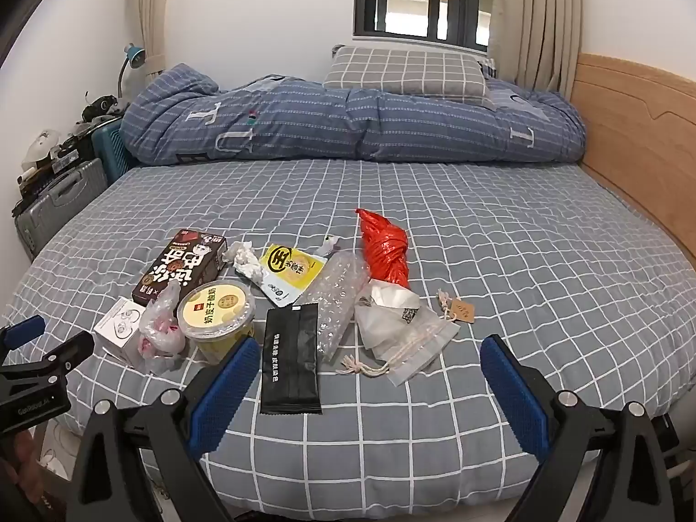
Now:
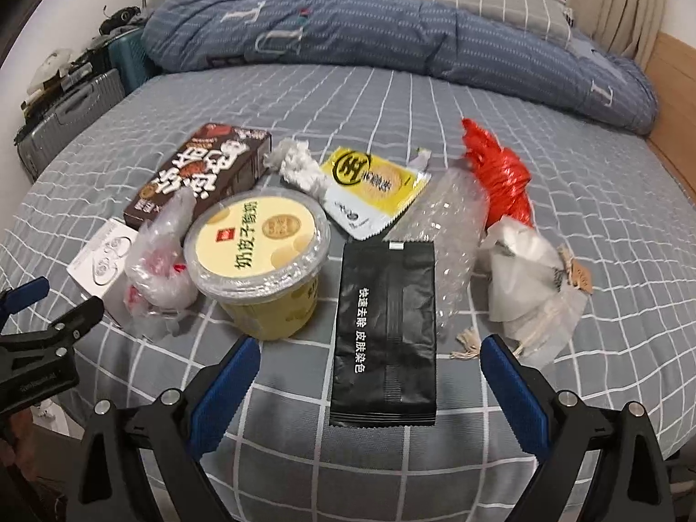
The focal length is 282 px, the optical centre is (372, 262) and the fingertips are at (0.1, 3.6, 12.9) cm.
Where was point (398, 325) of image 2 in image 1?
[295, 353]
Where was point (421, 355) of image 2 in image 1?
[308, 369]
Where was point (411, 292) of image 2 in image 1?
[303, 334]
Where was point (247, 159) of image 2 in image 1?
[211, 258]
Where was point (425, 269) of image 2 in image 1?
[311, 320]
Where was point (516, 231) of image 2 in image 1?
[379, 288]
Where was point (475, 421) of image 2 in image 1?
[352, 411]
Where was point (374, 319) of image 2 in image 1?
[282, 350]
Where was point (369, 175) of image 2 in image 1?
[290, 263]
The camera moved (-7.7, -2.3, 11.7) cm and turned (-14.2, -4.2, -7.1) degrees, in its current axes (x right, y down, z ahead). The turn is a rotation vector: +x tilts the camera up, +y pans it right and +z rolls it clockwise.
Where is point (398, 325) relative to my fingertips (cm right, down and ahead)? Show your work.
In image 1: (295, 353)
Lens distortion: too large to triangulate
Depth ≈ 15.8 cm
Right of the camera = (x - centre x) · depth / focal length = (398 - 372) · 15.8 / 282 = 1.5 cm
Down from the camera = (y - centre y) · depth / focal length = (325 - 262) · 15.8 / 282 = 3.5 cm
From the fingertips = (right, down, depth) - fingertips = (1.5, 3.5, 15.8) - (0.1, 3.6, 12.9) = (1.4, -0.1, 2.9) cm
Would closing now pinch that exact spot? no
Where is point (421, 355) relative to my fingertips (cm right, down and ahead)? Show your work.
In image 1: (308, 369)
Lens distortion: too large to triangulate
Depth ≈ 15.0 cm
Right of the camera ≈ 2.7 cm
Down from the camera ≈ 5.2 cm
From the fingertips = (right, down, depth) - fingertips = (2.7, 5.2, 15.0) - (0.1, 3.6, 12.9) = (2.6, 1.6, 2.1) cm
Would closing now pinch that exact spot? no
